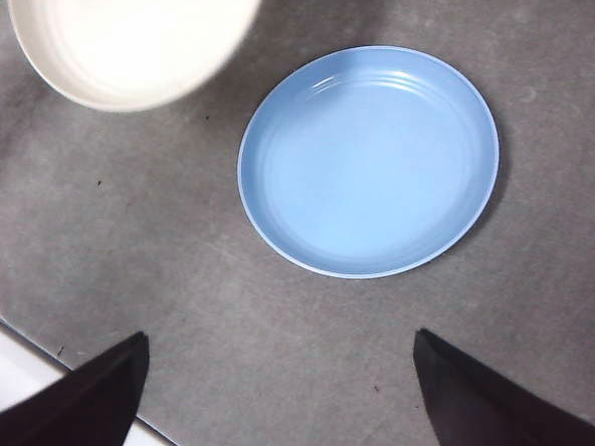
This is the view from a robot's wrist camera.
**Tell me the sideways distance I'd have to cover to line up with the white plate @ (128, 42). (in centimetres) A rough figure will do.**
13 centimetres left

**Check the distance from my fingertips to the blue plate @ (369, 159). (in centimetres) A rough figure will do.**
Approximately 28 centimetres

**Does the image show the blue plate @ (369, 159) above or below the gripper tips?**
Above

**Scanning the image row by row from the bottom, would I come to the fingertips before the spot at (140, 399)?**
No

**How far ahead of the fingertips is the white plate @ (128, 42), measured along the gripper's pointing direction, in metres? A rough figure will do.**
Approximately 0.31 metres

